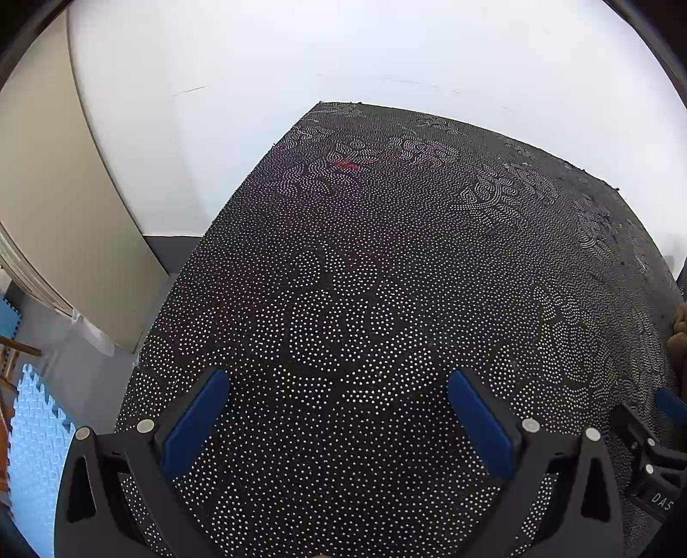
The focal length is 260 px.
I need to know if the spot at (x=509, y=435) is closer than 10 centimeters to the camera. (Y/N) Y.
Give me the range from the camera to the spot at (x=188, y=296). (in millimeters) About 146 millimeters.
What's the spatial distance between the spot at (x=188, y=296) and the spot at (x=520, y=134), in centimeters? About 66.0 centimeters.
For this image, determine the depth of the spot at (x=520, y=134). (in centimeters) About 41.1 centimeters.
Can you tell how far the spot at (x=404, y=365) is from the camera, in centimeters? About 12.5 centimeters.
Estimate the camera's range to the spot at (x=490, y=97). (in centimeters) About 36.5 centimeters.
